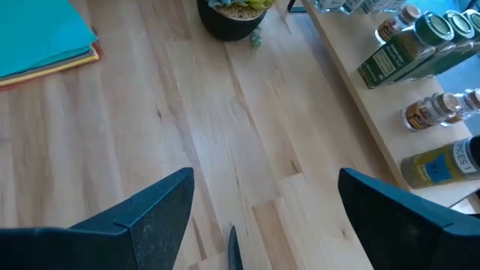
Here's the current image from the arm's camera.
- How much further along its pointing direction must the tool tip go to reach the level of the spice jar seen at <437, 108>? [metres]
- Still 0.220 metres.
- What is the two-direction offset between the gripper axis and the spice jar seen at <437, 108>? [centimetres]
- Shift 24.9 centimetres right and 2.4 centimetres down.
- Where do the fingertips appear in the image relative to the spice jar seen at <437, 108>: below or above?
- In the image, the fingertips are below the spice jar seen at <437, 108>.
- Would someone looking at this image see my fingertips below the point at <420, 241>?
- No.
